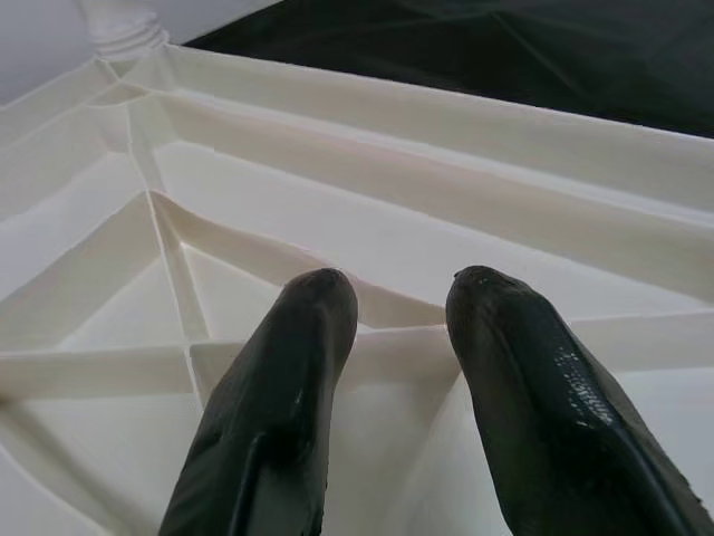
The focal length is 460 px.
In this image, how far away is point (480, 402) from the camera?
0.082 metres

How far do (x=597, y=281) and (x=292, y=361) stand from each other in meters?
0.117

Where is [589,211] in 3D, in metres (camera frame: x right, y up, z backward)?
(0.075, 0.018, -0.148)

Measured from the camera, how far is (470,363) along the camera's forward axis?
0.285ft

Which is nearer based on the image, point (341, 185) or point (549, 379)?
point (549, 379)

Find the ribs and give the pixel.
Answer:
(167, 257)

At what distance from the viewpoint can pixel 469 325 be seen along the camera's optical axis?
8.2cm

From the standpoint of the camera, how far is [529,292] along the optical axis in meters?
0.080

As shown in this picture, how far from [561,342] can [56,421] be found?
0.140 m

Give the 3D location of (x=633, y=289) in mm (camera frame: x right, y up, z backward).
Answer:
(84, -7, -140)

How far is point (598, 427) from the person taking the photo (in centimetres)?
5.6

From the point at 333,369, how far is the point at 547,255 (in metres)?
0.109

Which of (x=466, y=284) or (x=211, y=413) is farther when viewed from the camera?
(x=466, y=284)

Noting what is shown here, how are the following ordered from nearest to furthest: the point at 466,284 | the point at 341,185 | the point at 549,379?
the point at 549,379 < the point at 466,284 < the point at 341,185

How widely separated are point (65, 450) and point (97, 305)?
5.0 cm

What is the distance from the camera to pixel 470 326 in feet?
0.269

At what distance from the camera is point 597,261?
14.9 cm

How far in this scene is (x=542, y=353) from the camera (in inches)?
2.51
